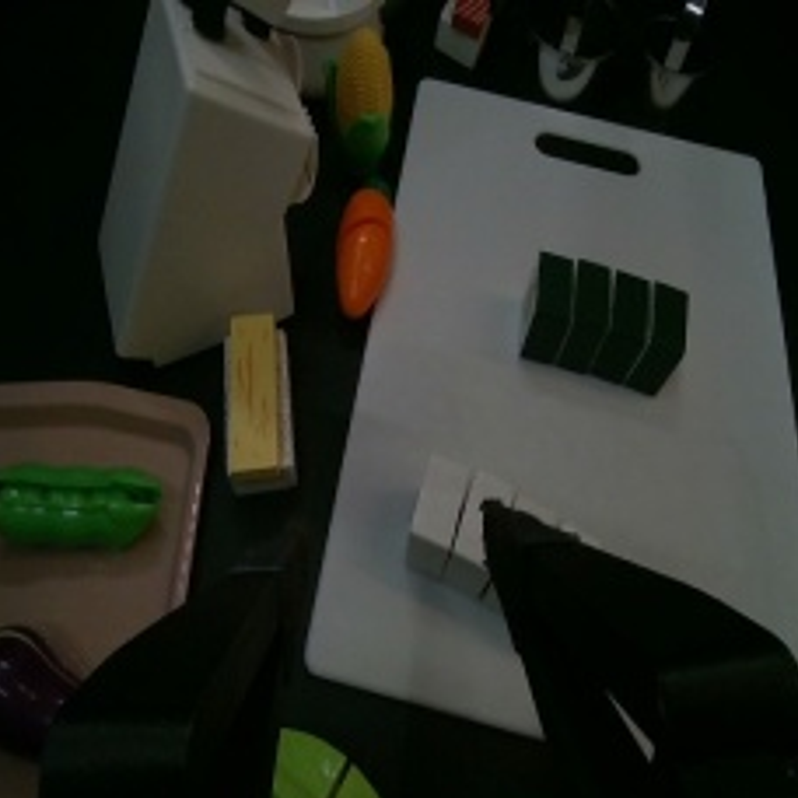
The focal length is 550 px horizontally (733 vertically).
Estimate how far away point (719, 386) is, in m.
0.36
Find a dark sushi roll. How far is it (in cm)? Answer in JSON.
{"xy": [610, 316], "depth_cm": 32.5}
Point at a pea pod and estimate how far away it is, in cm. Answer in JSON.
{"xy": [71, 502], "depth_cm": 29.6}
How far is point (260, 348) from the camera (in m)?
0.32
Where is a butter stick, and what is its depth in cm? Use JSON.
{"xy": [260, 397], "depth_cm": 31.1}
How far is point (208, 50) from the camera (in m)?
0.26
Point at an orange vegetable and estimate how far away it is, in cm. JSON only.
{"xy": [362, 253], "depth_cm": 35.0}
